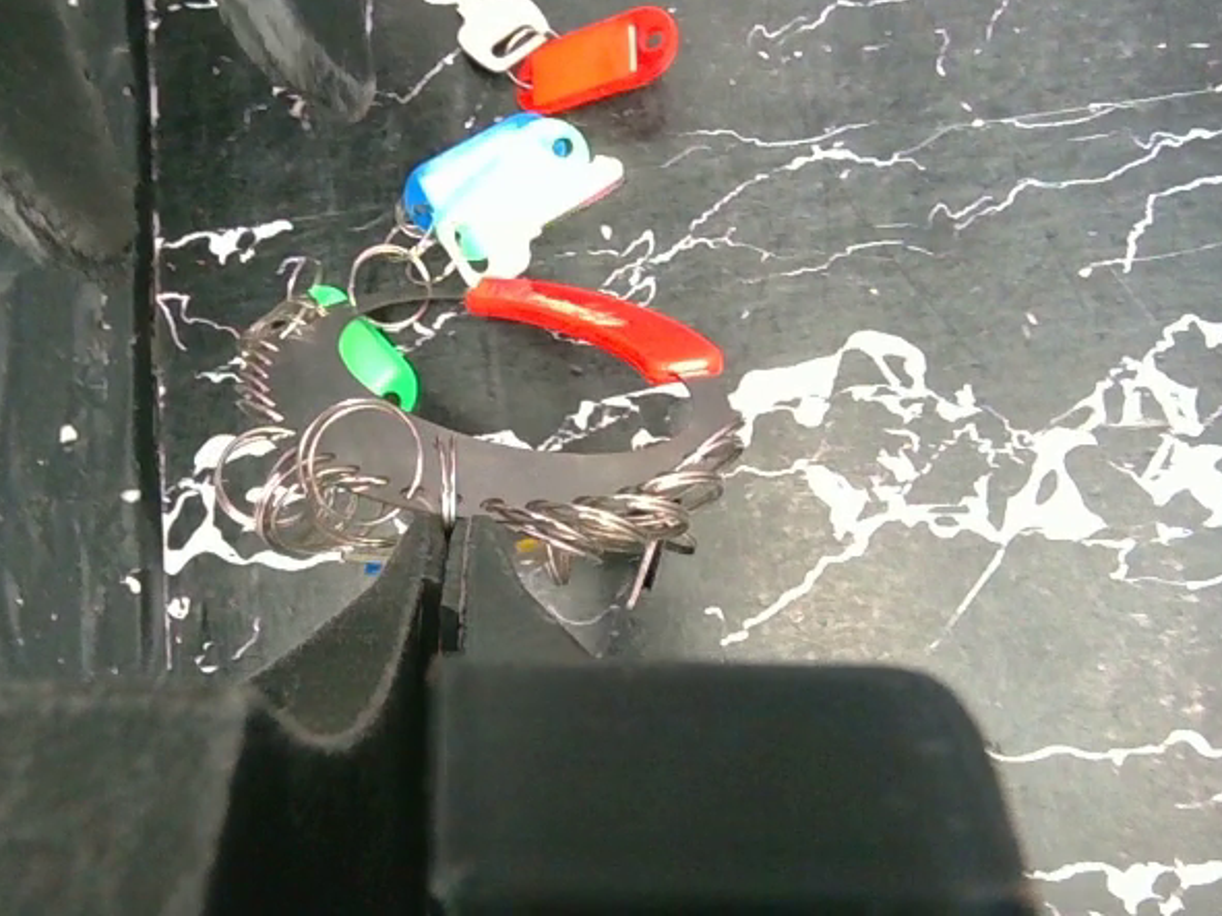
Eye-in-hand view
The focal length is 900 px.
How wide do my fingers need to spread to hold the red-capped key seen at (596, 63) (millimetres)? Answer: 21
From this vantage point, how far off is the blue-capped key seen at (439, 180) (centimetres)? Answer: 25.3
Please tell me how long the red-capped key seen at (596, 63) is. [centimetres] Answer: 4.6
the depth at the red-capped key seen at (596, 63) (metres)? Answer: 0.249
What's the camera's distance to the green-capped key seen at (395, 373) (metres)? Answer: 0.229
